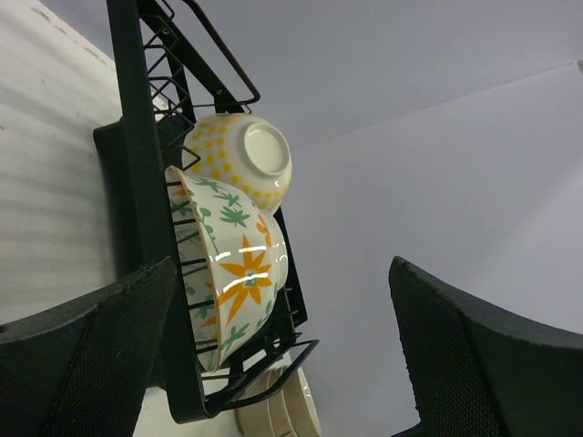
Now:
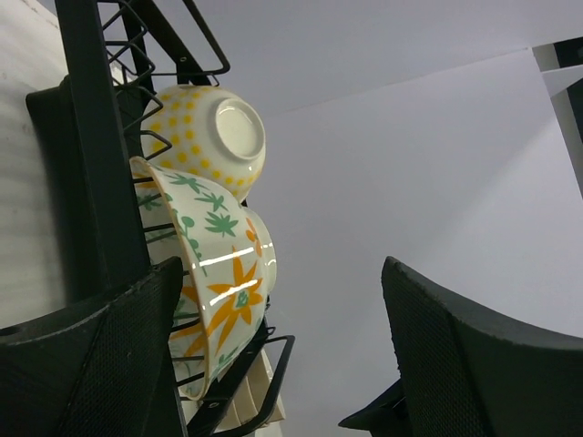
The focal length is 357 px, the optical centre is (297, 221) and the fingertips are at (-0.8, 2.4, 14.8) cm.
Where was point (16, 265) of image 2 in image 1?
[79, 269]
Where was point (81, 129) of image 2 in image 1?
[127, 146]
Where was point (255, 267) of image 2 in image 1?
[264, 254]
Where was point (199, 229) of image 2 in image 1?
[214, 219]
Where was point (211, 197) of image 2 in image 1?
[228, 195]
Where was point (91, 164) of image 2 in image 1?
[134, 173]
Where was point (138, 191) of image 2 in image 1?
[173, 197]
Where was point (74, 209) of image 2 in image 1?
[127, 224]
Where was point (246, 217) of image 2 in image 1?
[258, 214]
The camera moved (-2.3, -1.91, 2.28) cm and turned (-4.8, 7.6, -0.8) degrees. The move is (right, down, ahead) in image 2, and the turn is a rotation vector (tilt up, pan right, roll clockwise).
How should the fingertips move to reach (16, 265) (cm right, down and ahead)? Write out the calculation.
Same point in image 1: (79, 269)
Lens distortion: small
With the camera's turn undone = (79, 269) rotated by (4.8, -7.6, 0.8) degrees = (9, 238)
Disparity in y = 238 − 265 = -27 px
Pixels from centre = 238 − 221 = 17 px
Depth = (focal length × move down − pixels from centre × move ahead) / disparity = (357 × (-1.91) − 17 × 2.28) / (-27) = (-681.87 − 38.76) / (-27) = -720.63 / (-27) = 26.7 cm
Right of the camera ≈ -21.3 cm
Down from the camera ≈ 3.3 cm
From the fingertips = (right, down, depth) − fingertips = (-21.3, 3.3, 26.7) − (-0.8, 2.4, 14.8) = (-20.5, 0.9, 11.9) cm
If I closed now, would that point be between the fingertips? no
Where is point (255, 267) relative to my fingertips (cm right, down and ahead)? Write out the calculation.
Same point in image 1: (264, 254)
Lens distortion: small
With the camera's turn undone = (264, 254) rotated by (4.8, -7.6, 0.8) degrees = (215, 224)
Disparity in y = 224 − 267 = -43 px
Pixels from centre = 224 − 221 = 3 px
Depth = (focal length × move down − pixels from centre × move ahead) / disparity = (357 × (-1.91) − 3 × 2.28) / (-43) = (-681.87 − 6.84) / (-43) = -688.71 / (-43) = 16.0 cm
Right of the camera = (x − centre x) × depth / focal length = (255 − 297) × 16.0 / 357 = -1.9 cm
Down from the camera = (y − centre y) × depth / focal length = (267 − 221) × 16.0 / 357 = 2.1 cm
From the fingertips = (right, down, depth) − fingertips = (-1.9, 2.1, 16.0) − (-0.8, 2.4, 14.8) = (-1.1, -0.3, 1.2) cm
If I closed now, would that point be between the fingertips? maybe
